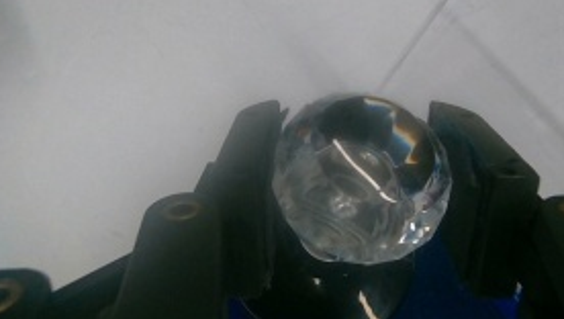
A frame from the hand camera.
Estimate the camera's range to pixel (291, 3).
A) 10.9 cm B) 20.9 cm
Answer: B
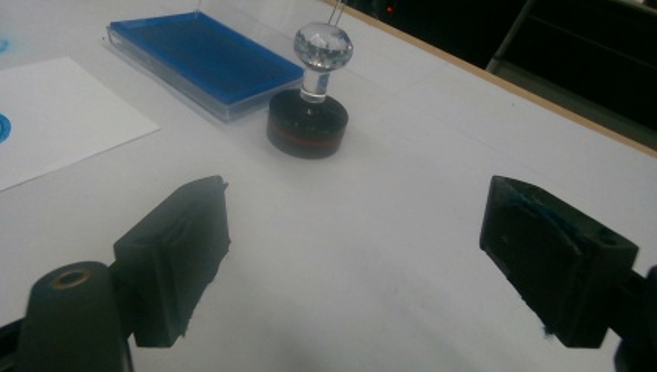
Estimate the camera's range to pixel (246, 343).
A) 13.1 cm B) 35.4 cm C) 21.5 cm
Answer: A
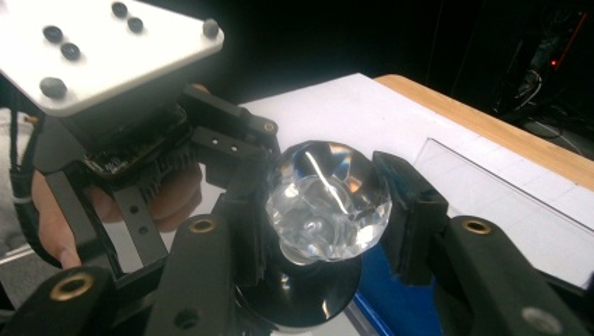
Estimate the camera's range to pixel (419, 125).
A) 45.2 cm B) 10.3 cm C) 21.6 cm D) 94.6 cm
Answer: A
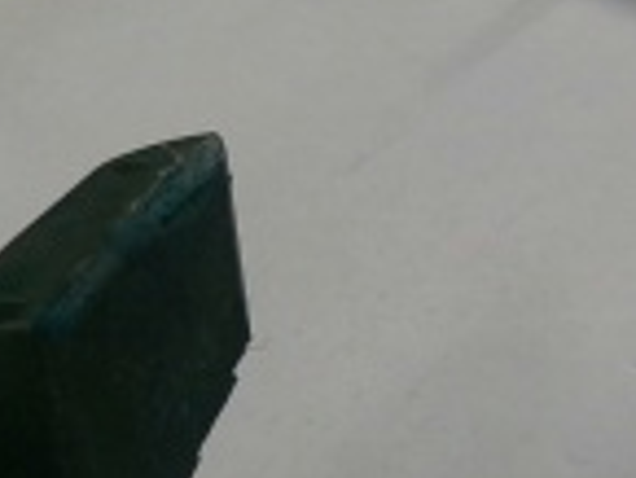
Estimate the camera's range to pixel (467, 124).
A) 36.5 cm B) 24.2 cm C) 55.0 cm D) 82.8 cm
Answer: B
